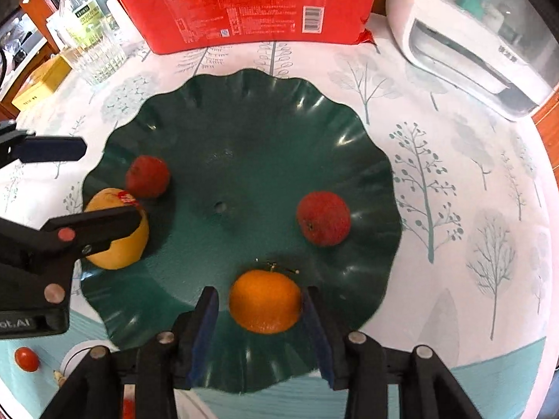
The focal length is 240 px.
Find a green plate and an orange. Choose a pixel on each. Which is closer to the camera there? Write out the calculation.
Green plate: pixel (245, 142), depth: about 17.1 cm
Orange: pixel (264, 300), depth: about 11.3 cm
Compare the depths: 11.3 < 17.1
Answer: orange
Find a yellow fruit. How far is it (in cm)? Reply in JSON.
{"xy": [125, 252], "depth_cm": 12.9}
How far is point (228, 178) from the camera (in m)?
0.166
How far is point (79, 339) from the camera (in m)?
0.154
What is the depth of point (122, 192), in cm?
13.5
